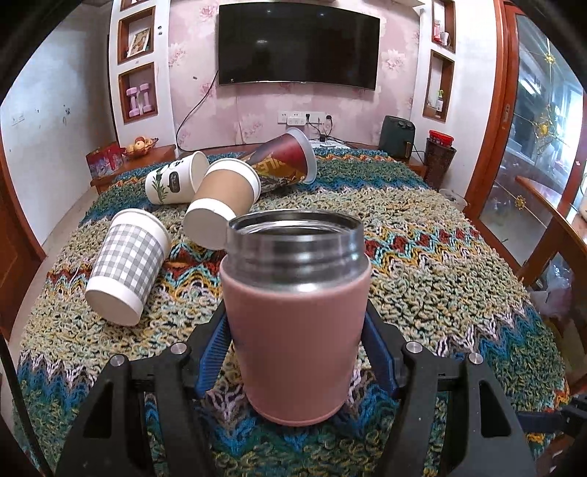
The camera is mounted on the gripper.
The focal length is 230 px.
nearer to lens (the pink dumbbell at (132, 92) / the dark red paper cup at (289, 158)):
the dark red paper cup
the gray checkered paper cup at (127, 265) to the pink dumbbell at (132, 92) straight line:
159.5 cm
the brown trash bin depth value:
131.6 cm
